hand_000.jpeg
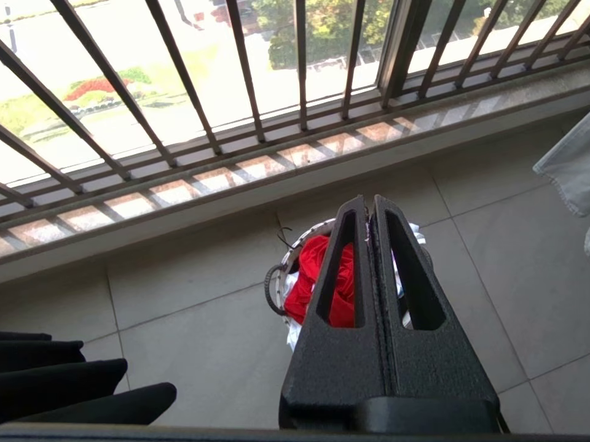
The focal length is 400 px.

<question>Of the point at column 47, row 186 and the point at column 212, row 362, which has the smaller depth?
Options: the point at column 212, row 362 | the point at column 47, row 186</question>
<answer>the point at column 47, row 186</answer>
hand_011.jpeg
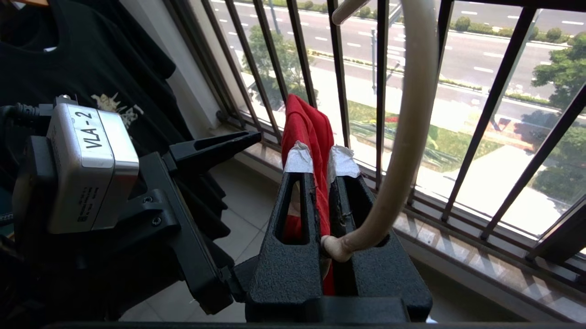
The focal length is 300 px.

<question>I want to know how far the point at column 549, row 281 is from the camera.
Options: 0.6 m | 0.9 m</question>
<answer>0.9 m</answer>
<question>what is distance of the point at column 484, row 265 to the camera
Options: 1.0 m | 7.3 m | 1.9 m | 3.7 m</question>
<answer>1.0 m</answer>
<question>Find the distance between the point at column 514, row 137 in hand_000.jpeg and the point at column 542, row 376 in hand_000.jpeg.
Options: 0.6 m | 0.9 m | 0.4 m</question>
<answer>0.9 m</answer>
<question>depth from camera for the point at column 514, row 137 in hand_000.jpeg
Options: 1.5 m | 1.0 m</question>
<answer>1.5 m</answer>
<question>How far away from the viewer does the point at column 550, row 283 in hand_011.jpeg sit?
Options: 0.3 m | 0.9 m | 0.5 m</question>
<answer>0.9 m</answer>
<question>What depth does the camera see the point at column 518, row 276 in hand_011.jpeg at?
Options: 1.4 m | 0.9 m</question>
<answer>0.9 m</answer>
